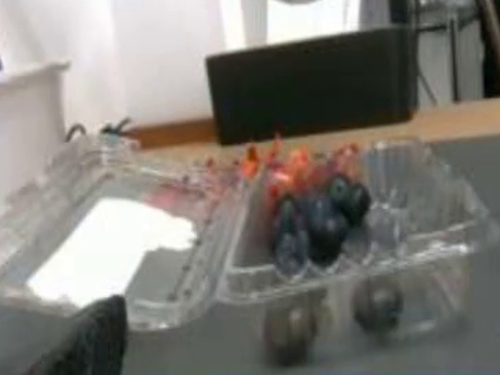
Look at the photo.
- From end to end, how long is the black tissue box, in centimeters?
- 21.9 cm.
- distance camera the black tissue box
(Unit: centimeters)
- 70.6 cm.
